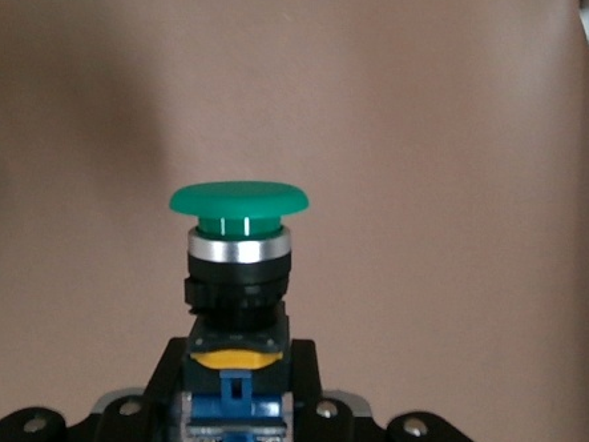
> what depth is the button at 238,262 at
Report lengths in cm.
Estimated at 13.2 cm.
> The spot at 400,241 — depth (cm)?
Looks like 40.0 cm.
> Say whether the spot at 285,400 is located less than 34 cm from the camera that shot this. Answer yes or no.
Yes
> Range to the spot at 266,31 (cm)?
Approximately 33.1 cm.
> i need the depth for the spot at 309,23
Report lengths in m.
The camera is 0.337 m from the spot at 309,23.
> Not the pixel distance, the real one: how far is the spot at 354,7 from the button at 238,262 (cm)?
Best guess: 26.9 cm.
